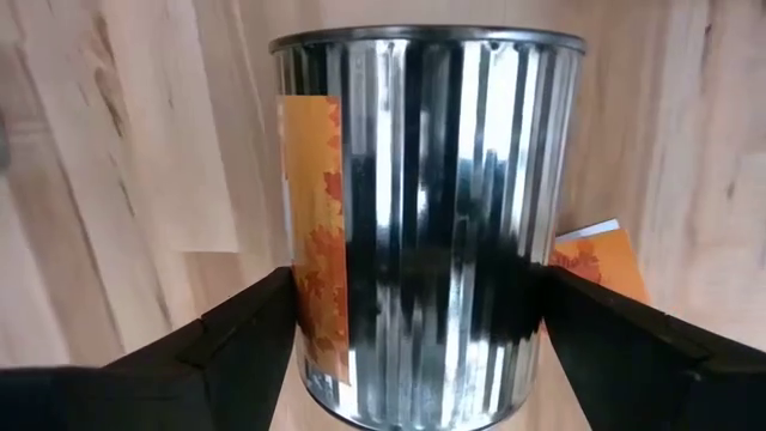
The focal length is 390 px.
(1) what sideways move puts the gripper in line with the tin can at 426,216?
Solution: left by 0.4 cm
